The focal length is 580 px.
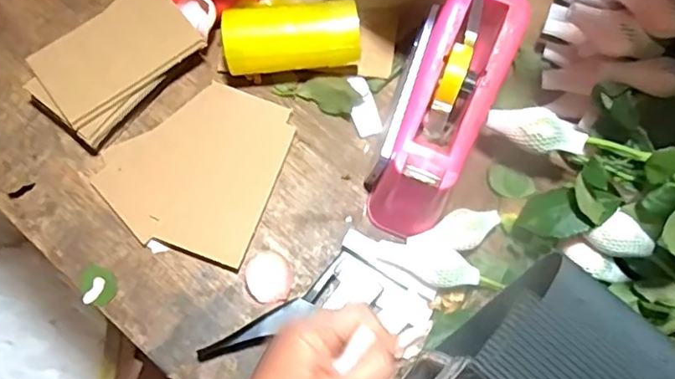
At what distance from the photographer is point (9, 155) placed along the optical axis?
0.518 metres

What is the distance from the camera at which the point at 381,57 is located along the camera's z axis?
1.794 feet

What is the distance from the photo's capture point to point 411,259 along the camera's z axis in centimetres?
48.5

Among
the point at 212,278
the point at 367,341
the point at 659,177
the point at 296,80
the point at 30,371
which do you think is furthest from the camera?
the point at 30,371

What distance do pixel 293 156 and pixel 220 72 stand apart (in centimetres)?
10.9

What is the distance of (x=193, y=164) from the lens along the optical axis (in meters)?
0.518

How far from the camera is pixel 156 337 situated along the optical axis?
1.587ft

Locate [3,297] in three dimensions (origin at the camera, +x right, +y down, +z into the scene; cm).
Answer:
(-66.6, 21.5, 115.3)

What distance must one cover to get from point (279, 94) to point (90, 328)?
0.831 meters

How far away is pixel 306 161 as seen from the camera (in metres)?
0.529

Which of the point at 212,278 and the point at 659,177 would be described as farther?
the point at 212,278

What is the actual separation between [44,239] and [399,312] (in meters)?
0.311

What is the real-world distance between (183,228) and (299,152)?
0.122 m

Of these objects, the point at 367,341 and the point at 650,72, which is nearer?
the point at 367,341

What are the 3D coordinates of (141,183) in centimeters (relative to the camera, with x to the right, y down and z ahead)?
(-17.4, -0.5, 51.3)

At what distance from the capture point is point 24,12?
553 mm

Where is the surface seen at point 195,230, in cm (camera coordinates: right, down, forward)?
(-12.2, 3.5, 50.0)

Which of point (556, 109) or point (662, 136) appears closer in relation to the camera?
point (662, 136)

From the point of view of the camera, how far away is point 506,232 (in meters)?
0.515

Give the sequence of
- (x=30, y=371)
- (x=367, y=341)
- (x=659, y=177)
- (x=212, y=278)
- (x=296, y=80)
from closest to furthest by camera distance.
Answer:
(x=367, y=341) → (x=659, y=177) → (x=212, y=278) → (x=296, y=80) → (x=30, y=371)

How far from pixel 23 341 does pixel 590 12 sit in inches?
45.22

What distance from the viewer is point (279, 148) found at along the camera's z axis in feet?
1.704

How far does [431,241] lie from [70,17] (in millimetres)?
404
